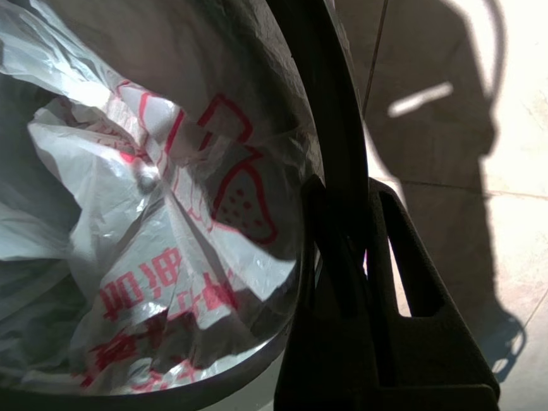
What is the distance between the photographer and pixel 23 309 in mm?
212

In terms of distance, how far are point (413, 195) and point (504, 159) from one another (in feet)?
0.34

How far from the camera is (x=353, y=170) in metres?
0.10

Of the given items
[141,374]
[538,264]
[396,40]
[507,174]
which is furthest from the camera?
[538,264]

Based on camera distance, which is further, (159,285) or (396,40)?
(396,40)

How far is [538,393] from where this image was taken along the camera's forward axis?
0.67m

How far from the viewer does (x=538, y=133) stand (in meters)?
0.39

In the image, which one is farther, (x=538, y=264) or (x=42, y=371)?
(x=538, y=264)

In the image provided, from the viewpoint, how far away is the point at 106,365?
0.654 ft

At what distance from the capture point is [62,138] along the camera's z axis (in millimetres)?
205

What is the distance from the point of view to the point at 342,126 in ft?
0.32

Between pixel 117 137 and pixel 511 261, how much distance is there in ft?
1.62

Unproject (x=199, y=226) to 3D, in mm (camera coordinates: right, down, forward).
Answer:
(-32, 9, 185)

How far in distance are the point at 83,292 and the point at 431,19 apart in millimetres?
338

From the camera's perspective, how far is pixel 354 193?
0.10 m

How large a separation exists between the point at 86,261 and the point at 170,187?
0.06 metres

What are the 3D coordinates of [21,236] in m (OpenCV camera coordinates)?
(-0.124, 0.015, 0.216)
